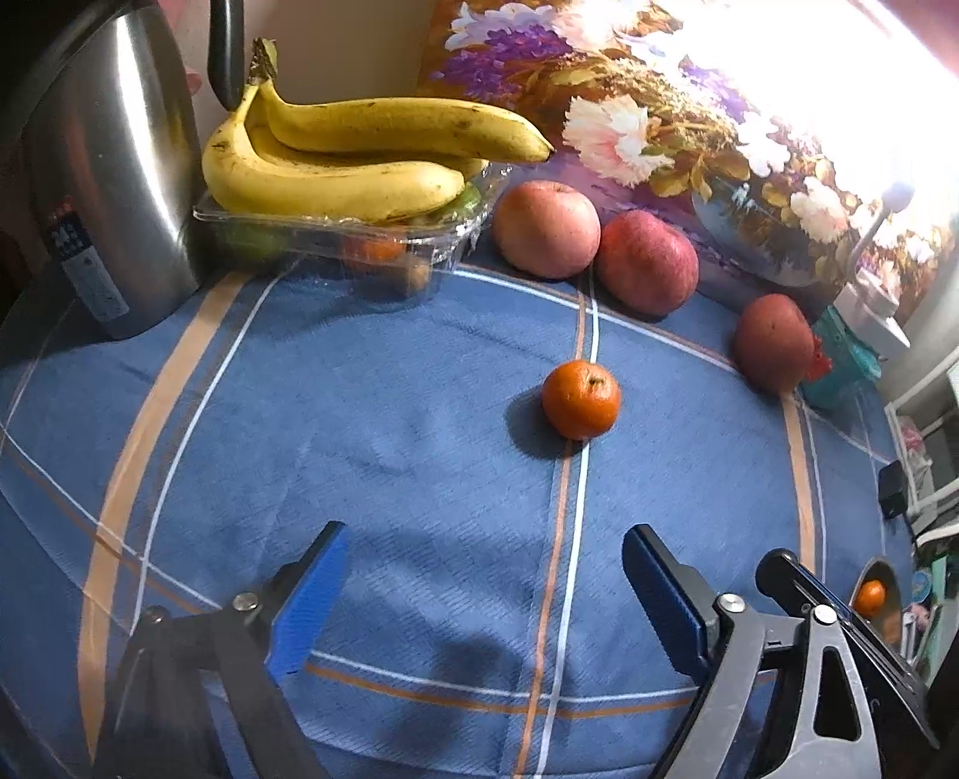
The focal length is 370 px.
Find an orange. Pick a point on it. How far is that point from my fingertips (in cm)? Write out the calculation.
Where the fingertips would meet: pixel (484, 517), depth ≈ 13.1 cm
Orange: pixel (581, 393), depth ≈ 16.6 cm
Ahead = object depth - fingertip depth = 16.6 - 13.1 = 3.5 cm
Right of the fingertips ≈ 4.5 cm
Down from the fingertips ≈ -4.8 cm
Straight-line distance = sqrt(ahead^2 + right^2 + down^2) = sqrt(3.5^2 + 4.5^2 + (-4.8)^2) = 7.5 cm
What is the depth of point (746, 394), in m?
0.23
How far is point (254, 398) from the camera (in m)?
0.16
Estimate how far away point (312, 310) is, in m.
0.19
